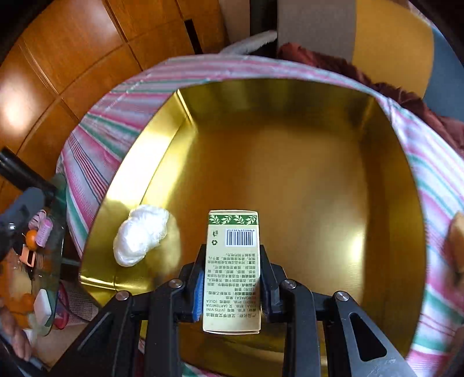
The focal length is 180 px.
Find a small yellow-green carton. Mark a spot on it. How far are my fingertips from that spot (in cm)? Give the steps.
Where the fingertips would meet: at (232, 251), depth ~ 12.9 cm
Small yellow-green carton: at (233, 261), depth ~ 9.0 cm
Forward = object depth - fingertip depth = 9.0 - 12.9 = -3.9 cm
Right of the fingertips ~ 0.0 cm
Down from the fingertips ~ -0.6 cm
Total distance = sqrt(forward**2 + right**2 + down**2) = sqrt((-3.9)**2 + 0.0**2 + (-0.6)**2) = 3.9 cm
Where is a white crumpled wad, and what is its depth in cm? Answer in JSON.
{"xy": [139, 235], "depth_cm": 12.7}
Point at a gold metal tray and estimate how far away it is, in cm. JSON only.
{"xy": [290, 139], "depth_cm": 19.0}
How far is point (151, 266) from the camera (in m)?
0.155
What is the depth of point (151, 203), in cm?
18.8
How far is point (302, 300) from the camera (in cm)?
6.3
